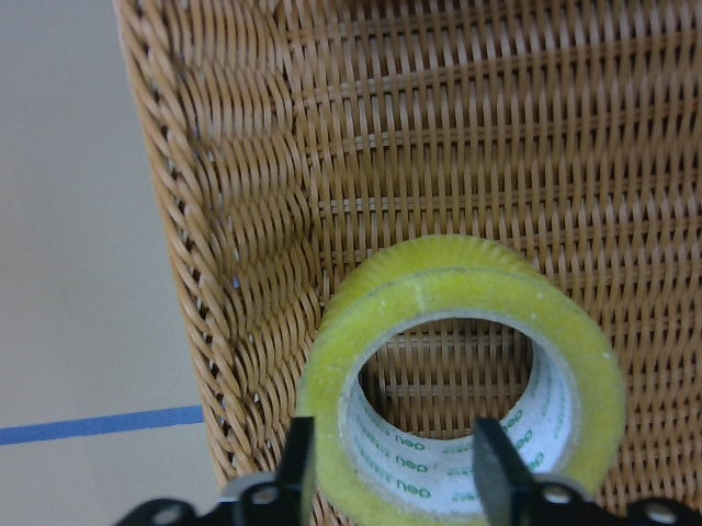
Q: Depth to the tape located at [386, 476], please. [centimeters] Tell me briefly.
A: About 21.1 cm.
Q: Gripper pointing at the tape located at [386, 476] with under 2 cm of offset from its axis?
A: no
